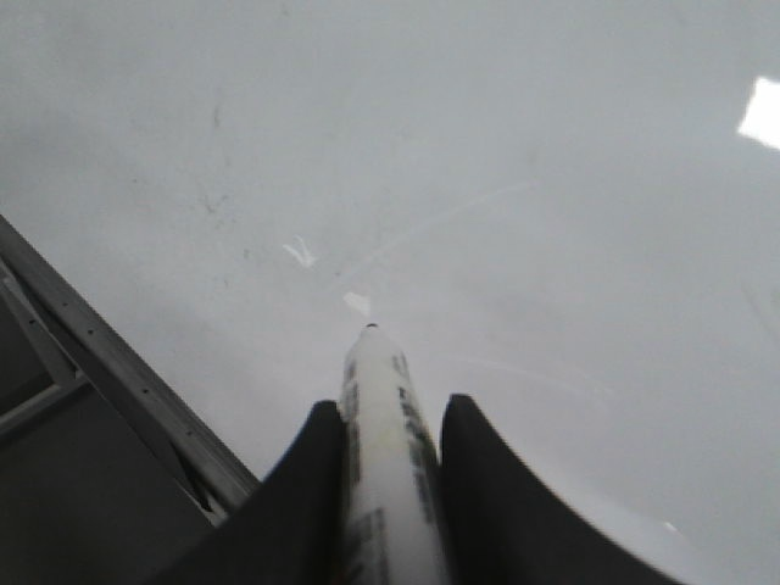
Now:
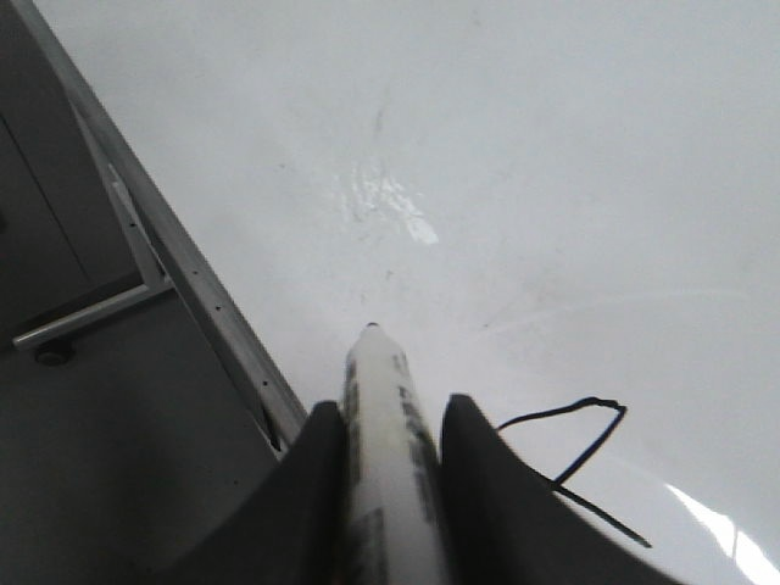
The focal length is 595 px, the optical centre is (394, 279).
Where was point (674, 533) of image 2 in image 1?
[525, 409]
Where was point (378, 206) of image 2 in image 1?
[227, 194]
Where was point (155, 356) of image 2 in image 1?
[78, 458]
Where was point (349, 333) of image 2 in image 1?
[218, 318]
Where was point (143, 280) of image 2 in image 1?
[53, 380]
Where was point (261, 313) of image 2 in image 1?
[133, 325]
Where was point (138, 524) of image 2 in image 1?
out of view
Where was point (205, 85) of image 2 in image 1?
[53, 127]
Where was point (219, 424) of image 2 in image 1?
[158, 515]
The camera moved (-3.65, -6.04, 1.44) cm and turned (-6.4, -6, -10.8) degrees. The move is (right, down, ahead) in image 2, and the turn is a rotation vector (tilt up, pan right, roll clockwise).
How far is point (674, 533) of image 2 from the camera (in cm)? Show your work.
In image 1: (525, 409)
Lens distortion: small
With the camera's turn undone = (525, 409) rotated by (6.4, 6, 10.8) degrees = (567, 372)
Parallax in y = 372 - 533 = -161 px
Pixels from centre = 372 - 279 = 93 px
Depth = (focal length * move down - pixels from centre * move ahead) / parallax = (595 * (-6.04) - 93 * 1.44) / (-161) = (-3593.8 - 133.92) / (-161) = -3727.72 / (-161) = 23.2 cm
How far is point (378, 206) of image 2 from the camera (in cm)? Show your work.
In image 1: (227, 194)
Lens distortion: small
With the camera's turn undone = (227, 194) rotated by (6.4, 6, 10.8) degrees = (314, 103)
Parallax in y = 103 - 206 = -103 px
Pixels from centre = 103 - 279 = -176 px
Depth = (focal length * move down - pixels from centre * move ahead) / parallax = (595 * (-6.04) - (-176) * 1.44) / (-103) = (-3593.8 - (-253.44)) / (-103) = -3340.36 / (-103) = 32.4 cm
